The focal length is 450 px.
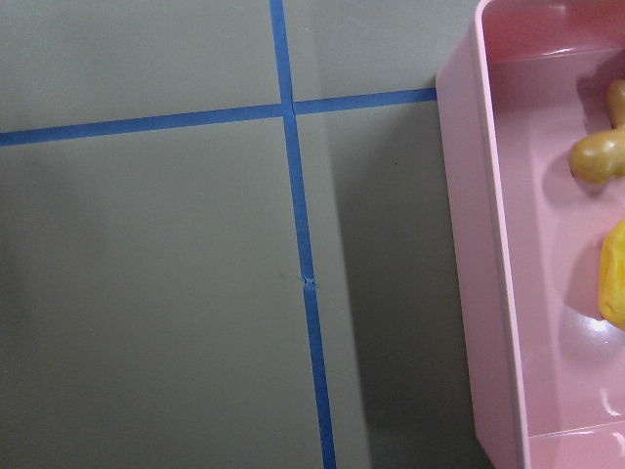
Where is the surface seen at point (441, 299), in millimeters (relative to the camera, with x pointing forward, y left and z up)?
(364, -104, -51)

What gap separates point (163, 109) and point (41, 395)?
0.801 feet

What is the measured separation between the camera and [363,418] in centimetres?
36.7

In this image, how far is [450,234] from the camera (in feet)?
1.186

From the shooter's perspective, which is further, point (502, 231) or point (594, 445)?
point (594, 445)

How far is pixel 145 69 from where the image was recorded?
346 millimetres

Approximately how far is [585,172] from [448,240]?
0.368 feet

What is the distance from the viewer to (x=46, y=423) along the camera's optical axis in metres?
0.358

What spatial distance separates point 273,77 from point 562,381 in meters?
0.335

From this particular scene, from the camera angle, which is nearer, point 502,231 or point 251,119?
point 502,231

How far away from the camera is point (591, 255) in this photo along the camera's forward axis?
36.3 cm

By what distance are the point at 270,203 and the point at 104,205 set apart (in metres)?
0.128

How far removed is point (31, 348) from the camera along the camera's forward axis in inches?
13.96

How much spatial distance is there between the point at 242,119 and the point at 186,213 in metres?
0.085

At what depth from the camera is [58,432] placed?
0.359 m

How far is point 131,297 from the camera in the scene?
0.355m

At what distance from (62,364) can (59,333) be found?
0.025m

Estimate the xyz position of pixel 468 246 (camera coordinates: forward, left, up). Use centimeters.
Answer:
(32.3, -11.1, -0.7)

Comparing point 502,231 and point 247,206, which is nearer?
point 502,231

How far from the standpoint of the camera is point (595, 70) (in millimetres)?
354

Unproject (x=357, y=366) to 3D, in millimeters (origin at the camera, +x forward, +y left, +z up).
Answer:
(365, -36, -105)
